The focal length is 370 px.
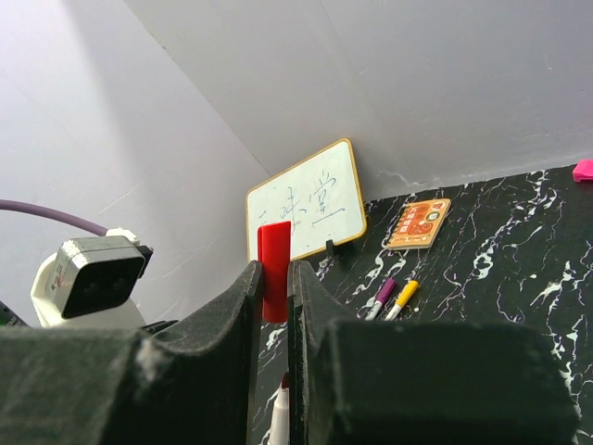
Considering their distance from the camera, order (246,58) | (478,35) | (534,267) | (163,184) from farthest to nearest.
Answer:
(163,184) > (246,58) > (478,35) > (534,267)

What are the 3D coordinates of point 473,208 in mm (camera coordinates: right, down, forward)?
(262, -26, 540)

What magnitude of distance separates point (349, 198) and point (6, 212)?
2.047 feet

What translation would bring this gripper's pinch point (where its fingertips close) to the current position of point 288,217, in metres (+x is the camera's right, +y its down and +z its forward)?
(-0.010, -0.035, 0.615)

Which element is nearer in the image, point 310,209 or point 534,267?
point 534,267

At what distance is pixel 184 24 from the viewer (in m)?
0.76

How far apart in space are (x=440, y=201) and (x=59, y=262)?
0.54m

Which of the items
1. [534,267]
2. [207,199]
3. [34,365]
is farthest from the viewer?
[207,199]

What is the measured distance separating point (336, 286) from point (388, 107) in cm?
31.6

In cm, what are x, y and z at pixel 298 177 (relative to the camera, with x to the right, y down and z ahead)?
(0.4, -10.3, 77.7)

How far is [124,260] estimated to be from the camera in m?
0.21

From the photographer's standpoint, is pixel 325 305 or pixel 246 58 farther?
pixel 246 58

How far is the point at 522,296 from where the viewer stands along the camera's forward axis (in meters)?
0.38

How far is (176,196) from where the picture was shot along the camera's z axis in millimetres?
829

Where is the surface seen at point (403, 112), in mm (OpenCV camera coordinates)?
(178, -189, 608)

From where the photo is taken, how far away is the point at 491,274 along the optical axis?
1.403ft

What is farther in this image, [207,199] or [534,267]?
[207,199]

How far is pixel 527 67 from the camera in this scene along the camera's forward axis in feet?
1.49

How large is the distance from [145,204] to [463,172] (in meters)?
0.64

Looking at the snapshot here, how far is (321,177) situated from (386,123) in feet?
0.54

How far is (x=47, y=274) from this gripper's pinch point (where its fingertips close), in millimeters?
144

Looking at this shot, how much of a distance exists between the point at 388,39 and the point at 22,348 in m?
0.60

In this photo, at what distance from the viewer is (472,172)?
59.9cm

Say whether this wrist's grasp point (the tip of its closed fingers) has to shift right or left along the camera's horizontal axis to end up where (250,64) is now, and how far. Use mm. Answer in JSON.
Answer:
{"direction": "left", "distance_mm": 86}

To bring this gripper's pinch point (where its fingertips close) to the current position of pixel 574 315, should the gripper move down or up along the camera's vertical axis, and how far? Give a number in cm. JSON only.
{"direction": "down", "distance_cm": 6.6}

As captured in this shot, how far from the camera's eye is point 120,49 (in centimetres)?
78.4

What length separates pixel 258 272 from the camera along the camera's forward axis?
0.13 meters
